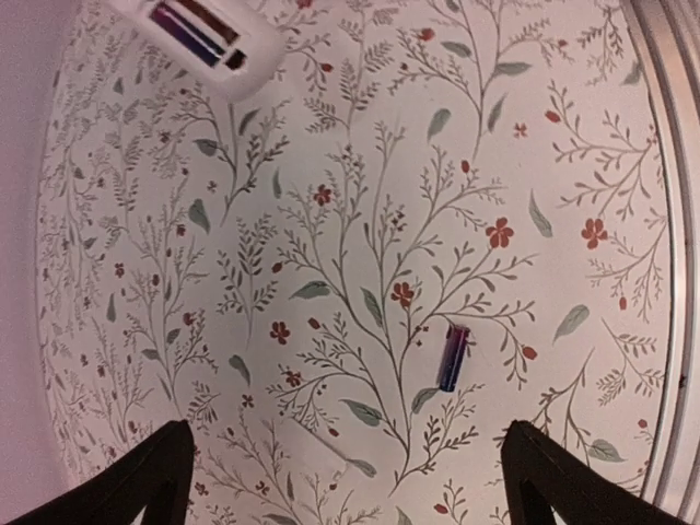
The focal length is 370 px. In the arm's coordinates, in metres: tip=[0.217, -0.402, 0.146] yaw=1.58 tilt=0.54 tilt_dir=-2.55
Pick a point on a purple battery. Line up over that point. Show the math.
Purple battery: pixel (457, 334)
Where the gripper would land: (421, 341)
Gap right in the picture ~ 0.024 m
Gap up in the picture ~ 0.006 m
Picture right, in the arm's axes = (cos(yaw), sin(yaw)) = (cos(1.58), sin(1.58)) = (-0.009, 1.000)
Picture up, in the arm's axes = (-sin(yaw), cos(yaw)) = (-1.000, -0.009)
Move = gap right * picture right + gap up * picture up = 0.024 * (-0.009, 1.000) + 0.006 * (-1.000, -0.009) = (-0.006, 0.024) m
New position = tip + move = (0.217, -0.402) + (-0.006, 0.024) = (0.211, -0.378) m
Distance to move = sqrt((-0.006)**2 + 0.024**2) = 0.025 m
Lined up before the move (within 0.02 m)? 0.025 >= 0.02, so no
